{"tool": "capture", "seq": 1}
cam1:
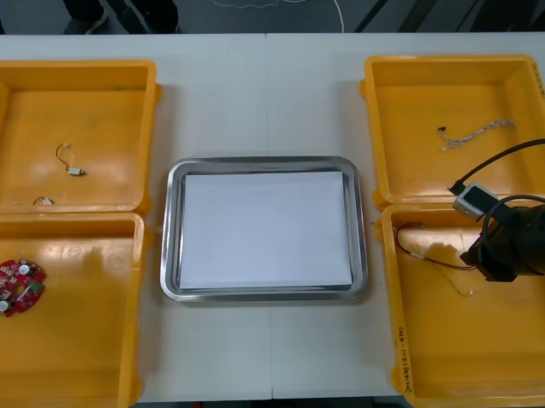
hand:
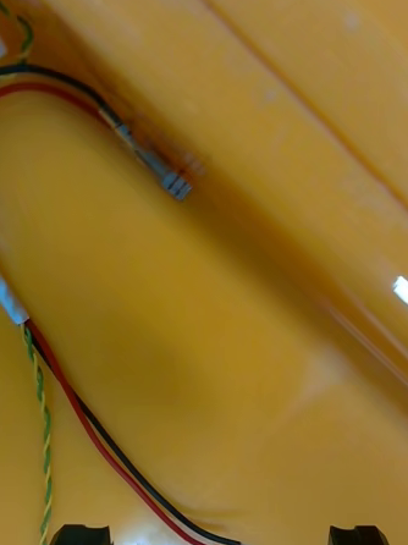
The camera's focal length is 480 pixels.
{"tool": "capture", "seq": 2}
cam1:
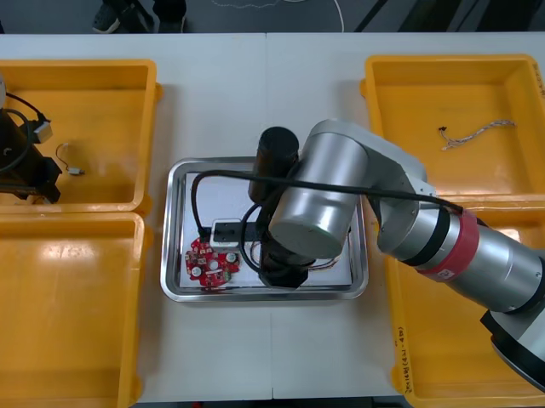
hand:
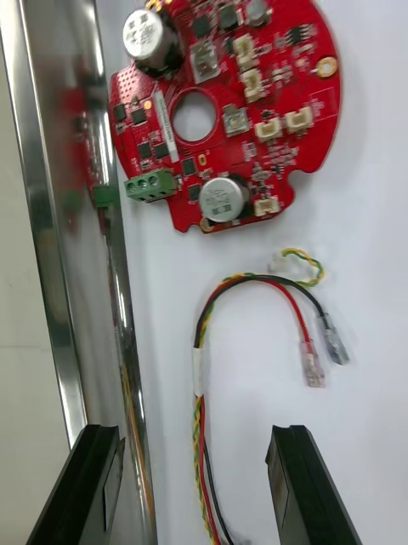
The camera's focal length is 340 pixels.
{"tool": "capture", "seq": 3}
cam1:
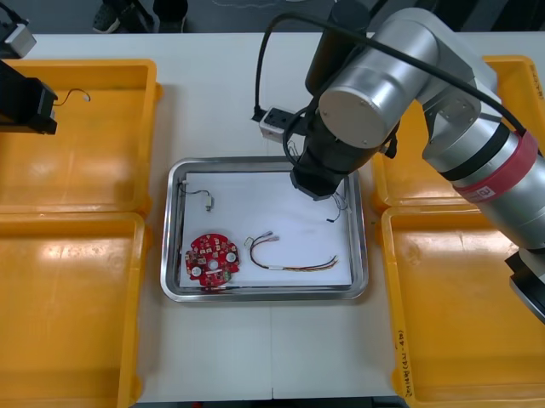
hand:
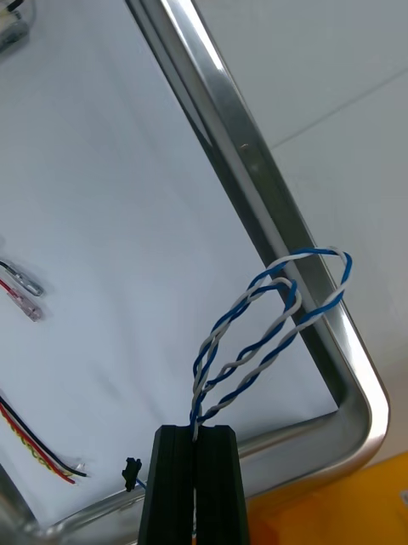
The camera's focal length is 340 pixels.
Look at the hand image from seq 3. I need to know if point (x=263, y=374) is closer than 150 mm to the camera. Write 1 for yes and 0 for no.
0
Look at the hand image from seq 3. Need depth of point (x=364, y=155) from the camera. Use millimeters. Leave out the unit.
167
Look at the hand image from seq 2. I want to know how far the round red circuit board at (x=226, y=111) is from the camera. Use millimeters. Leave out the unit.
125
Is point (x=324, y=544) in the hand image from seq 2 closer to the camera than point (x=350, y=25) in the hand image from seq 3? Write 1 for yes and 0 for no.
1
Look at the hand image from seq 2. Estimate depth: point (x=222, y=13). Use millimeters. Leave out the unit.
116
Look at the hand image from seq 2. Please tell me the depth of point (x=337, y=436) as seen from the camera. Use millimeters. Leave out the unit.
155
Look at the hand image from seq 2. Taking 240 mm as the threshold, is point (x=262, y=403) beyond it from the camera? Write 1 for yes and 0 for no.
0
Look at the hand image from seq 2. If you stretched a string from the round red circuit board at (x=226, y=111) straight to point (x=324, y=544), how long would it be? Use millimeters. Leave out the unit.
129
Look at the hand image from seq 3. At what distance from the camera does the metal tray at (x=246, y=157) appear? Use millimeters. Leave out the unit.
144
